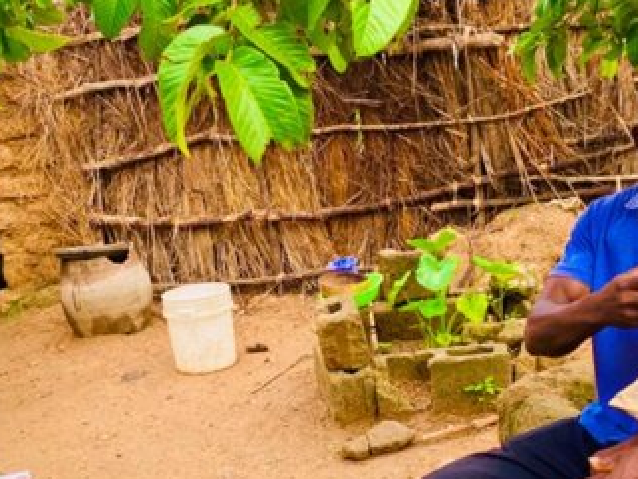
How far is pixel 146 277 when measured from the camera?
7111mm

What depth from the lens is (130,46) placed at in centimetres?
747

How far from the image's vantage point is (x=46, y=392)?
607 centimetres

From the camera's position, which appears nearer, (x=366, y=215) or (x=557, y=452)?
(x=557, y=452)

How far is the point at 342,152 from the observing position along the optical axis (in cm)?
738

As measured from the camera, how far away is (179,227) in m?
7.56

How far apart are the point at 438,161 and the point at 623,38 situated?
441 cm

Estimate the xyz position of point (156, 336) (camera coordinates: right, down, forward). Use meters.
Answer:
(-1.23, 0.74, 6.90)

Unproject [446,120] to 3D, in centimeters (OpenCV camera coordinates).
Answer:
(103, -96, 742)

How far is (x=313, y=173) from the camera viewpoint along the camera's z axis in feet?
24.2

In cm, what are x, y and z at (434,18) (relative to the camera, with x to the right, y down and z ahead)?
(92, -175, 736)

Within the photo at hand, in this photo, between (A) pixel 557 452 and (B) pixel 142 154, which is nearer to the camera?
(A) pixel 557 452

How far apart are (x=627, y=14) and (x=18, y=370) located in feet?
16.7

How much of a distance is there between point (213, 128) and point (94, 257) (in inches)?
54.7

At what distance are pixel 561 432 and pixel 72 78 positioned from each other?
619cm

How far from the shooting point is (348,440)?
14.8ft

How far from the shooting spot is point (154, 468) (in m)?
4.56

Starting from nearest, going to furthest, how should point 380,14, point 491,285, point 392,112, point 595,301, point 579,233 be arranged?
point 380,14
point 595,301
point 579,233
point 491,285
point 392,112

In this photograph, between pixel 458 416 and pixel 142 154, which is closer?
pixel 458 416

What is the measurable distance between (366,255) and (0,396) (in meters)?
3.03

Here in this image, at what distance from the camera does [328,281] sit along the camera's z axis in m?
6.36

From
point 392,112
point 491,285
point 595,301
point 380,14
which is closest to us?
point 380,14

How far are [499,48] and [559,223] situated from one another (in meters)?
1.61
